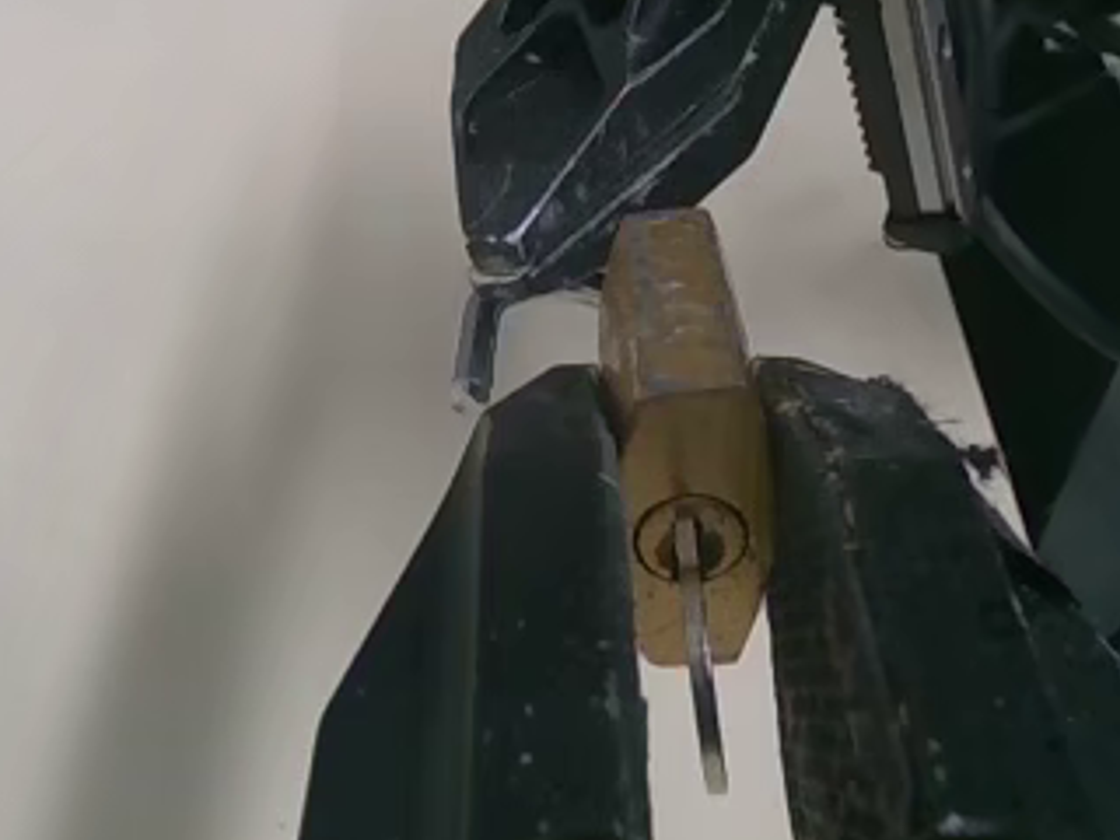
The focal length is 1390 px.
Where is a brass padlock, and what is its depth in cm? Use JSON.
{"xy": [684, 435], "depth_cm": 9.3}
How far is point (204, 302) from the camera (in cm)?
34.6
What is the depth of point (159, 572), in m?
0.279
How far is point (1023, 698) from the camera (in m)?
0.064
